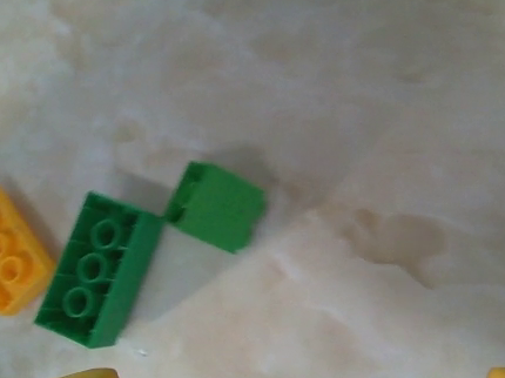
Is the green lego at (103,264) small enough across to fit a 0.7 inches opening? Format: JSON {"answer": false}
